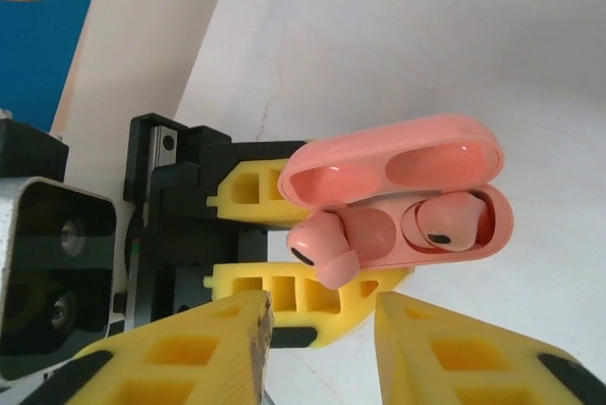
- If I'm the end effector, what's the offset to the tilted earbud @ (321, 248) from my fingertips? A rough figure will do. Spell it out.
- zero centimetres to the left; one centimetre up; one centimetre forward
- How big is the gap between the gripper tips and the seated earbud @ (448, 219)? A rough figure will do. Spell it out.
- four centimetres
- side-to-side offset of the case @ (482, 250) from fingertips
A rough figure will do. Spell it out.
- four centimetres to the right
